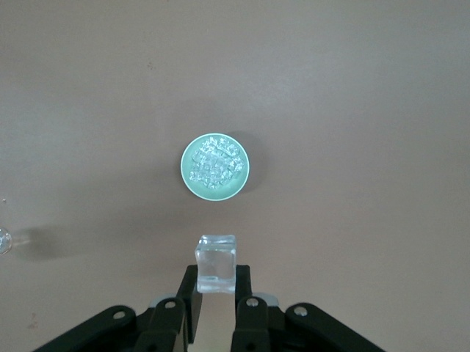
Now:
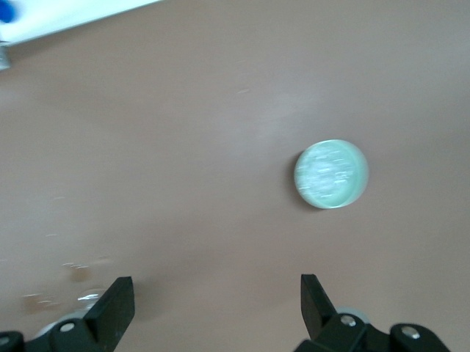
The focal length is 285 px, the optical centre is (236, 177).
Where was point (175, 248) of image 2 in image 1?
[67, 205]
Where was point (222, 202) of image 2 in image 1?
[114, 171]
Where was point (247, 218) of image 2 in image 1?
[136, 190]
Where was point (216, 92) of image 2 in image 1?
[119, 61]
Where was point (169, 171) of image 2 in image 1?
[67, 133]
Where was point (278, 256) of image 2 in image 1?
[161, 231]
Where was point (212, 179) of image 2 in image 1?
[107, 148]
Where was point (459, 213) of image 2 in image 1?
[352, 228]
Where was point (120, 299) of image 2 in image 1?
on the gripper
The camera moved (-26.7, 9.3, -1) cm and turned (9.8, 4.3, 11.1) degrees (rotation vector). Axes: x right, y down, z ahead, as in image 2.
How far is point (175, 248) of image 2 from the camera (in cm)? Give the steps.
In image 1: (67, 205)
Lens distortion: small
With the camera's turn undone = (67, 205) rotated by (-9.8, -4.3, -11.1) degrees = (43, 296)
Shift in x = 43 − 175 = -132 px
Pixels from centre = 43 − 236 = -193 px
Depth = (focal length × move right − pixels from centre × move ahead) ÷ shift = (285 × (-26.7) − (-193) × (-1)) ÷ (-132) = (-7609.5 − 193) ÷ (-132) = -7802.5 ÷ (-132) = 59.1 cm
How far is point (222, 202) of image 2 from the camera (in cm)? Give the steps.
In image 1: (114, 171)
Lens distortion: small
With the camera's turn undone = (114, 171) rotated by (-9.8, -4.3, -11.1) degrees = (91, 248)
Shift in x = 91 − 222 = -131 px
Pixels from centre = 91 − 236 = -145 px
Depth = (focal length × move right − pixels from centre × move ahead) ÷ shift = (285 × (-26.7) − (-145) × (-1)) ÷ (-131) = (-7609.5 − 145) ÷ (-131) = -7754.5 ÷ (-131) = 59.2 cm
